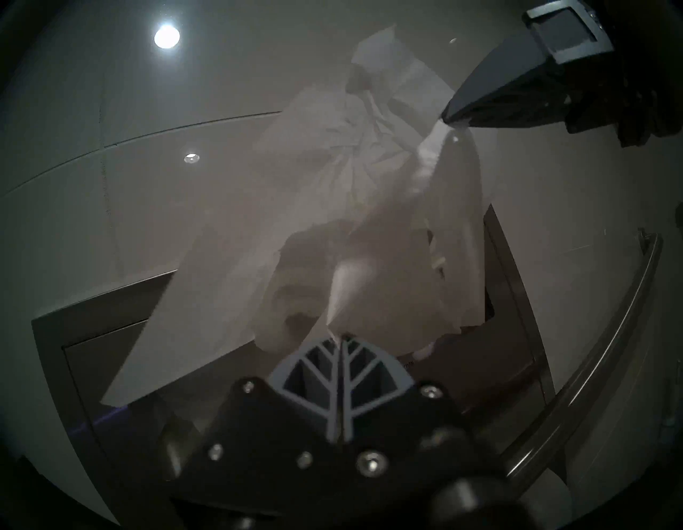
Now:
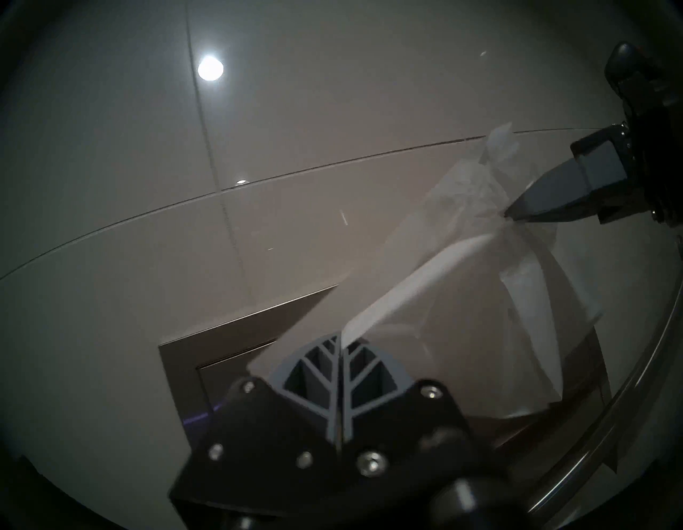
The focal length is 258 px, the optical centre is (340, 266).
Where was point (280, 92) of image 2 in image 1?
[190, 43]
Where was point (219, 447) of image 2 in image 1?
on the gripper
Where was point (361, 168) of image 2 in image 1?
[269, 123]
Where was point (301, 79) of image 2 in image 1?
[216, 30]
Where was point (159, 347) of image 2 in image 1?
[32, 322]
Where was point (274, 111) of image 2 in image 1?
[179, 61]
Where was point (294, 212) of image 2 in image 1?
[181, 170]
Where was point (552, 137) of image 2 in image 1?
hidden
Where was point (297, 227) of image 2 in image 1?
[182, 187]
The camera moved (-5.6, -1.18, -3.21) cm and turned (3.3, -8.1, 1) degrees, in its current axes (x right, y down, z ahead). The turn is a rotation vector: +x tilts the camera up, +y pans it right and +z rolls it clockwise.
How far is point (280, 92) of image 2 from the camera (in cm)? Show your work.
Match in image 1: (190, 43)
Lens distortion: too large to triangulate
Estimated depth ≈ 27.9 cm
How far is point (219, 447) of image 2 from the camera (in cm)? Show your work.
Match in image 1: it moves with the camera, so can't triangulate
Estimated depth ≈ 5.7 cm
